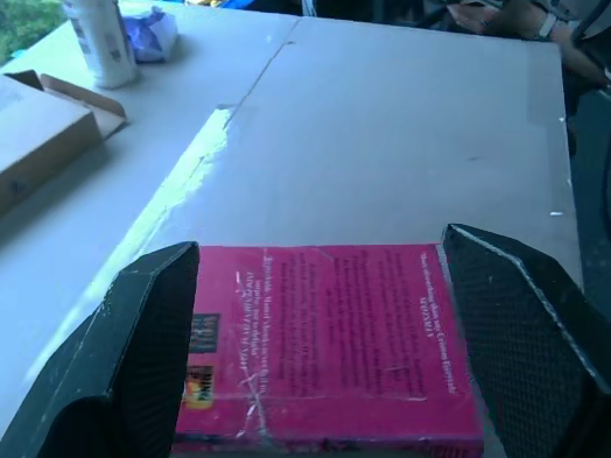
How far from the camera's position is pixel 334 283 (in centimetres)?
33.2

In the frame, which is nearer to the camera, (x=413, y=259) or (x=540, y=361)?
(x=540, y=361)

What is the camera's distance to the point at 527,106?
546 mm

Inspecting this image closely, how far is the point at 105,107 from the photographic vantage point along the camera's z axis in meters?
0.53

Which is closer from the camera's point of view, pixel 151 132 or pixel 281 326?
pixel 281 326

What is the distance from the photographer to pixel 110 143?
49.1 centimetres

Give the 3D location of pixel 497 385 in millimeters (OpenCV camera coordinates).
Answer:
(33, 27, 80)

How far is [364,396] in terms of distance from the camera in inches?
10.64

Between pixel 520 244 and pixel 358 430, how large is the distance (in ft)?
0.67

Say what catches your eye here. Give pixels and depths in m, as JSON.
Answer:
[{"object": "pink book", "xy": [338, 343], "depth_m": 0.298}]

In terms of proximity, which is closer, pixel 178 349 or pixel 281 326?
pixel 178 349

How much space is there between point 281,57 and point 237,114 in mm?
150

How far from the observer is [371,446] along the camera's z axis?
0.26 m

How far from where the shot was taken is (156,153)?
1.580ft

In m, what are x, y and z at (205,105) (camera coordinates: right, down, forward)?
(-0.120, -0.148, 0.545)

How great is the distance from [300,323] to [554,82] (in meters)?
0.50

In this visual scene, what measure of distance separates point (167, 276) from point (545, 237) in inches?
15.49

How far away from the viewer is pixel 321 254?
35.2cm
